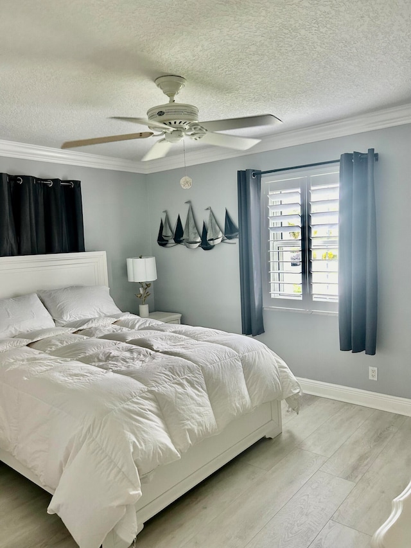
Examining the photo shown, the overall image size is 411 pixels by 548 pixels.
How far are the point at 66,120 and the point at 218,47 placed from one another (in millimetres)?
1642

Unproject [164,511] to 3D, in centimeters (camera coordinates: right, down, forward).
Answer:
(-23, 133, 239)

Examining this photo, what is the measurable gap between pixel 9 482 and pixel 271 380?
185 centimetres

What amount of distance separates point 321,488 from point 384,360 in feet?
4.84

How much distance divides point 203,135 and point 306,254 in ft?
5.75

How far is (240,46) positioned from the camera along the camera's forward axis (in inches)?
86.0

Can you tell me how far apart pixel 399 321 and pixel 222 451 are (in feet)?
6.04

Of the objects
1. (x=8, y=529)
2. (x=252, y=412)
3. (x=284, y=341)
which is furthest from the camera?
(x=284, y=341)

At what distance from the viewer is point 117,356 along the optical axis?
107 inches

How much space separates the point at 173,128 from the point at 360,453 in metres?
2.47

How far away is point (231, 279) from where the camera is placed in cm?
462

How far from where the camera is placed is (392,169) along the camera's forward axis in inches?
136

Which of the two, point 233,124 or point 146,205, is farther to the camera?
point 146,205

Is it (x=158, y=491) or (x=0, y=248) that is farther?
(x=0, y=248)

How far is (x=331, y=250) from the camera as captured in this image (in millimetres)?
3828

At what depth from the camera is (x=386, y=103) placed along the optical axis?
3258mm

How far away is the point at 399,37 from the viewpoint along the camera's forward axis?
7.07 ft

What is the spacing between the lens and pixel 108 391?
221 centimetres

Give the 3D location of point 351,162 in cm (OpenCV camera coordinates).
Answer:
(122, -93, 356)

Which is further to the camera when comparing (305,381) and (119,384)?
(305,381)

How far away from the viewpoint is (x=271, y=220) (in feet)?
13.8

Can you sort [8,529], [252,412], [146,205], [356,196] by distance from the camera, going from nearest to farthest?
[8,529], [252,412], [356,196], [146,205]

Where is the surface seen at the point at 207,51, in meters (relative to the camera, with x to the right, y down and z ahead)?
(0.01, -1.16, 2.22)
